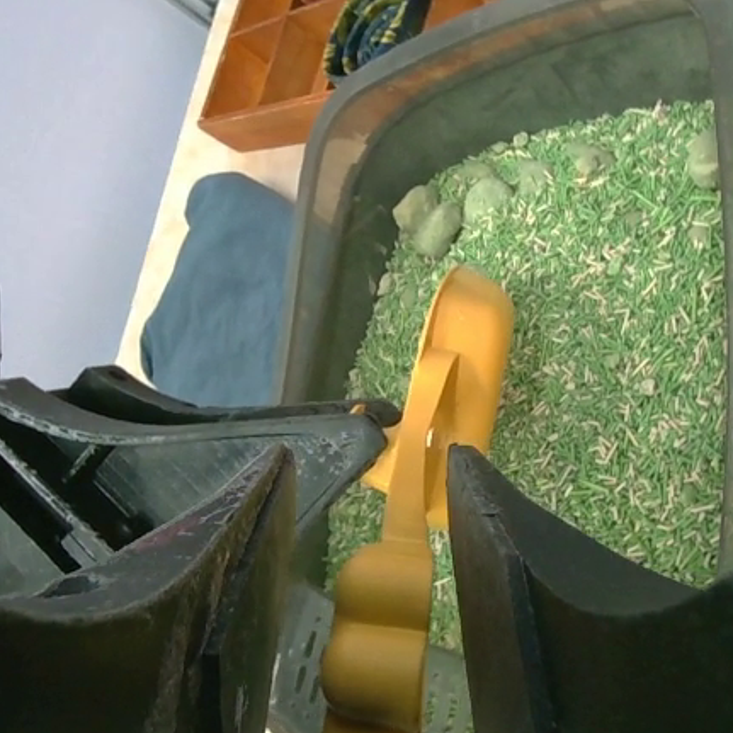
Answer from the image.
Does the right half of the photo contain less or more of the dark grey-green litter box @ column 635, row 33 than the left half? more
If the camera were level and pointing due north, would the dark grey-green litter box @ column 635, row 33 be toward the east or west? east
